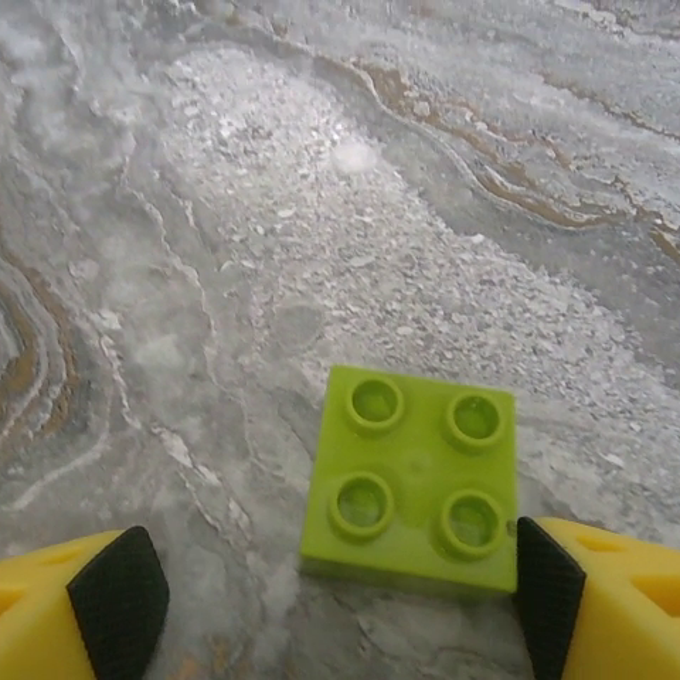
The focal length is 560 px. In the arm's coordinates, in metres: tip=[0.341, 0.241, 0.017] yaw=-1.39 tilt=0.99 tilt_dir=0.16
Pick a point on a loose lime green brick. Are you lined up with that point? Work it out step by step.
Loose lime green brick: pixel (418, 482)
Spot straight below the gripper: (326, 550)
Gap right in the picture: about 0.013 m
Gap up in the picture: about 0.007 m
Picture right, in the arm's axes = (cos(yaw), sin(yaw)) = (cos(-1.39), sin(-1.39)) = (0.180, -0.984)
Picture up, in the arm's axes = (-sin(yaw), cos(yaw)) = (0.984, 0.180)
Move = gap right * picture right + gap up * picture up = 0.013 * (0.180, -0.984) + 0.007 * (0.984, 0.180) = (0.009, -0.012) m
Target = tip + move = (0.341, 0.241) + (0.009, -0.012) = (0.350, 0.229) m
Distance to move = sqrt(0.009^2 + (-0.012)^2) = 0.015 m
Lined up (within 0.02 m)? 0.015 < 0.02, so yes
